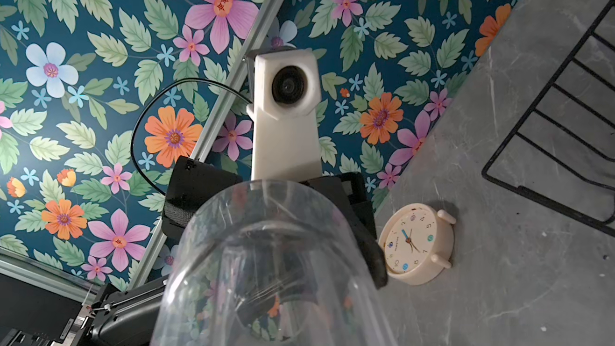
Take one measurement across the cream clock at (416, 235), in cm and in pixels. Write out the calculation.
True size: about 12.9 cm
Opposite edges: (411, 285), (420, 203)
Size in the image = sqrt((420 - 411)^2 + (285 - 203)^2) = 82 px
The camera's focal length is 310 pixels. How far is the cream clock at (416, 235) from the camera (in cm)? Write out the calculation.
Depth = focal length * true size / size in the image = 310 * 12.9 / 82 = 48.8 cm
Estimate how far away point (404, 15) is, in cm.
62.3
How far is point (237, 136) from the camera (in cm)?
66.8
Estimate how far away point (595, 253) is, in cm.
32.5
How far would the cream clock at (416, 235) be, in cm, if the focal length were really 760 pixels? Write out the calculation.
Depth = focal length * true size / size in the image = 760 * 12.9 / 82 = 119.6 cm
